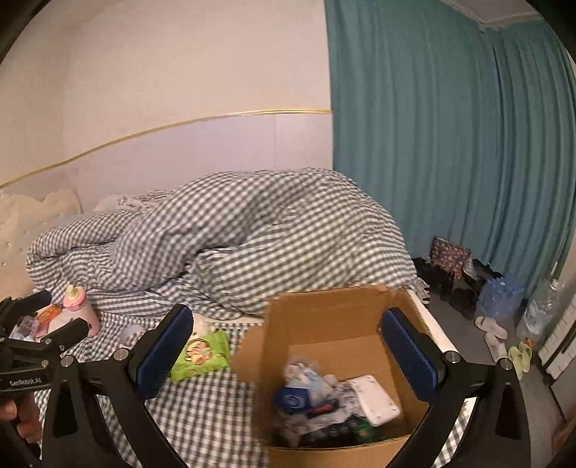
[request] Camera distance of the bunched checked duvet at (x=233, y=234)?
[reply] Somewhere near 51.2 cm.
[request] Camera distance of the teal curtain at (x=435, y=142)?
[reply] Somewhere near 127.6 cm.
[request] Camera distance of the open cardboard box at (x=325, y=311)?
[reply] Somewhere near 41.5 cm.
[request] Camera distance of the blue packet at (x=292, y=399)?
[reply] Somewhere near 25.4 cm.
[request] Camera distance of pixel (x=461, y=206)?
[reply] Somewhere near 148.4 cm.
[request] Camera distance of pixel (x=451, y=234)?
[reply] Somewhere near 160.4 cm.
